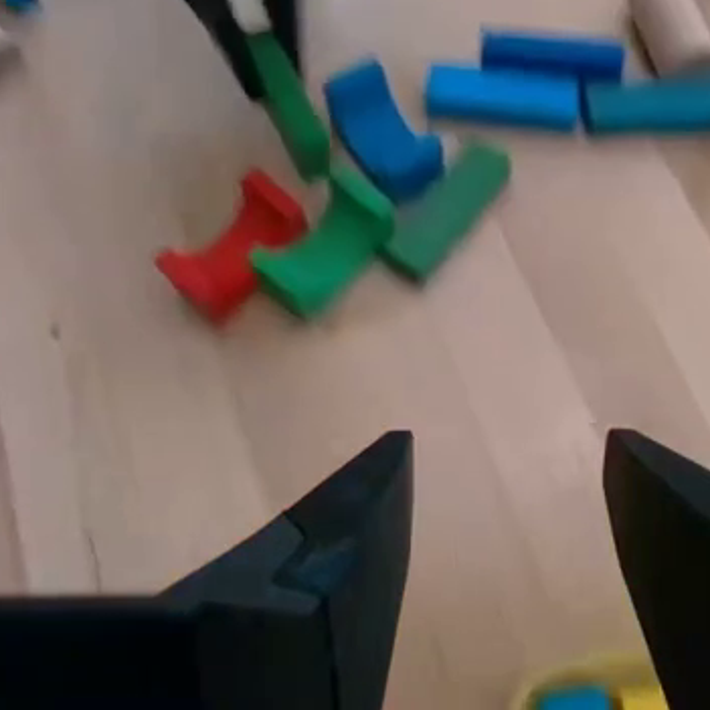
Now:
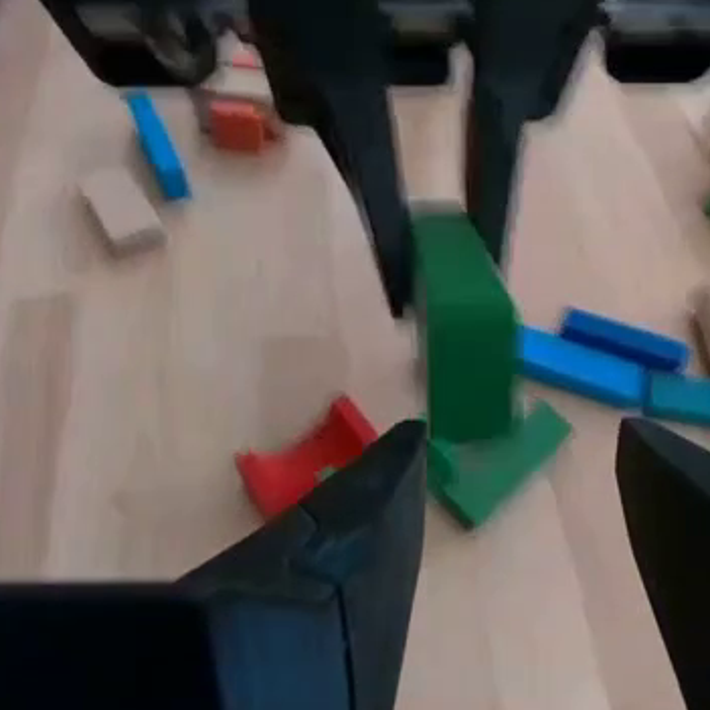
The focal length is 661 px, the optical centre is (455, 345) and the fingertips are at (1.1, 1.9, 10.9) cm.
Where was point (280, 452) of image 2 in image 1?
[202, 245]
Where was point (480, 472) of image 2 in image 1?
[418, 223]
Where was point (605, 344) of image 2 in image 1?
[532, 63]
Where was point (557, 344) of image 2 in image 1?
[479, 75]
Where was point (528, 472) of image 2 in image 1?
[470, 213]
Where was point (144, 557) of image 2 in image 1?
[95, 381]
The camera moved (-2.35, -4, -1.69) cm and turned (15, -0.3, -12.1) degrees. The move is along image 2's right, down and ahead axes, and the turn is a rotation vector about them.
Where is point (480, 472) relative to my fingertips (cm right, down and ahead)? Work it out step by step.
Same point in image 1: (418, 223)
Lens distortion: small
With the camera's turn undone = (418, 223) rotated by (-15, 0.3, 12.1) degrees = (430, 392)
Shift in y = 392 - 472 = -80 px
Pixels from centre = 392 - 345 = 47 px
Depth = (focal length × move down - pixels from centre × move ahead) / shift = (661 × (-4) - 47 × (-1.69)) / (-80) = (-2644 - (-79.43)) / (-80) = -2564.57 / (-80) = 32.1 cm
Right of the camera = (x - centre x) × depth / focal length = (480 - 455) × 32.1 / 661 = 1.2 cm
Down from the camera = (y - centre y) × depth / focal length = (472 - 345) × 32.1 / 661 = 6.2 cm
From the fingertips = (right, down, depth) - fingertips = (1.2, 6.2, 32.1) - (1.1, 1.9, 10.9) = (0.1, 4.3, 21.2) cm
Between the fingers? no
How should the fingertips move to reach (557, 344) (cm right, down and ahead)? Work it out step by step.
Same point in image 1: (479, 75)
Lens distortion: small
With the camera's turn undone = (479, 75) rotated by (-15, 0.3, 12.1) degrees = (516, 270)
Shift in y = 270 - 344 = -74 px
Pixels from centre = 270 - 345 = -75 px
Depth = (focal length × move down - pixels from centre × move ahead) / shift = (661 × (-4) - (-75) × (-1.69)) / (-74) = (-2644 - 126.75) / (-74) = -2770.75 / (-74) = 37.4 cm
Right of the camera = (x - centre x) × depth / focal length = (557 - 455) × 37.4 / 661 = 5.8 cm
Down from the camera = (y - centre y) × depth / focal length = (344 - 345) × 37.4 / 661 = -0.1 cm
From the fingertips = (right, down, depth) - fingertips = (5.8, -0.1, 37.4) - (1.1, 1.9, 10.9) = (4.7, -2.0, 26.5) cm
Between the fingers? no
